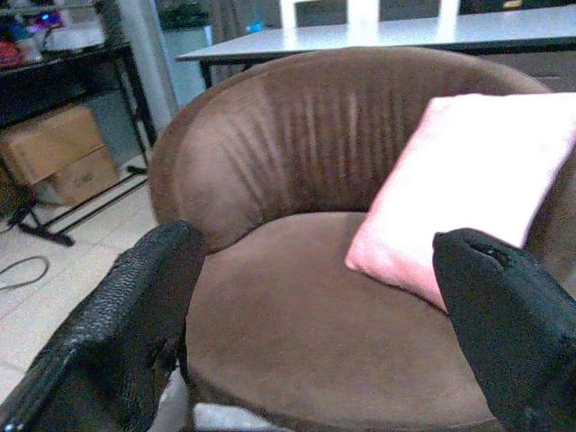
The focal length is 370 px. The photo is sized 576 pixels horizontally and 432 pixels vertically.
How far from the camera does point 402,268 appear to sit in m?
0.60

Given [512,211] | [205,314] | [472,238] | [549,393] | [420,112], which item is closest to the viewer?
[549,393]

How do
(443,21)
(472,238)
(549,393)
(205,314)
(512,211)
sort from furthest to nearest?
(443,21)
(205,314)
(512,211)
(472,238)
(549,393)

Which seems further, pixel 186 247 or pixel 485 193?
pixel 485 193

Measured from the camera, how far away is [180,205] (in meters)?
0.75

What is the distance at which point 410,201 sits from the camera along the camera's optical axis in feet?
2.02

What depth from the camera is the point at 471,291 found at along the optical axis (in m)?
0.08

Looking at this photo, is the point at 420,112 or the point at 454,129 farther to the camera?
the point at 420,112

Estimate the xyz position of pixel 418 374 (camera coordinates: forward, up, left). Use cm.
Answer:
(51.7, -22.3, -17.9)

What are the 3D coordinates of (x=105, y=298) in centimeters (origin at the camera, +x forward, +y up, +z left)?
(6.3, -1.4, 3.2)

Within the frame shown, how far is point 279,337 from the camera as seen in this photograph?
0.59 metres

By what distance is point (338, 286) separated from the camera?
659 mm

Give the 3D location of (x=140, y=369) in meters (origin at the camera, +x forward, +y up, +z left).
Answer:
(0.066, -0.027, 0.027)

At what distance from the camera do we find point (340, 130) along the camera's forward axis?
857mm

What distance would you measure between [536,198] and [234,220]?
579 mm

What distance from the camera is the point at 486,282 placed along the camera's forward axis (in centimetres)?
7.6

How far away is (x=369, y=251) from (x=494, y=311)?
578mm

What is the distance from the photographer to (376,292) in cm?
63.6

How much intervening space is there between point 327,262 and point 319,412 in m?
0.29

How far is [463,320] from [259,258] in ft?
2.26

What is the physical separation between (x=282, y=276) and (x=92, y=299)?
2.115 feet

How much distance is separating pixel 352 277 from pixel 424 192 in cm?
19.8

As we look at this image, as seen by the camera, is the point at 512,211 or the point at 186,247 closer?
the point at 186,247
